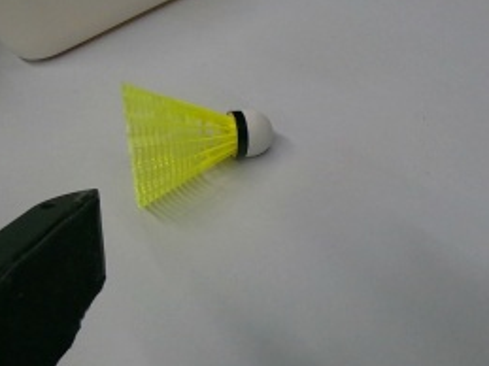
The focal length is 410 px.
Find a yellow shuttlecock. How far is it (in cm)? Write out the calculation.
Position in the image: (185, 136)
Endpoints: (131, 146), (270, 128)
Apparent span = sqrt((270 - 131)^2 + (146 - 128)^2) = 140 px
Real span: about 7.5 cm
Depth = focal length * real span / apparent span = 410 * 7.5 / 140 = 22.0 cm
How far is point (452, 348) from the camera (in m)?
0.147
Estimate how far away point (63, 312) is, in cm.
7.6
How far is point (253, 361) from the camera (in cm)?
15.6
